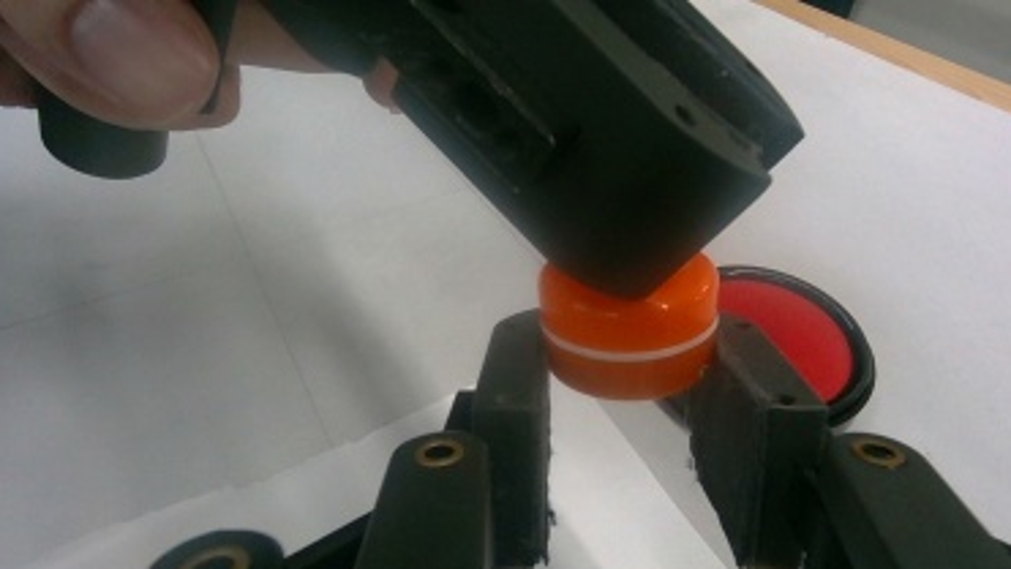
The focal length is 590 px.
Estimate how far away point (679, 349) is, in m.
0.08
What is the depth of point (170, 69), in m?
0.09
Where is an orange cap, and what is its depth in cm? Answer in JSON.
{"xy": [628, 347], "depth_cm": 7.4}
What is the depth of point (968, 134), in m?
0.31
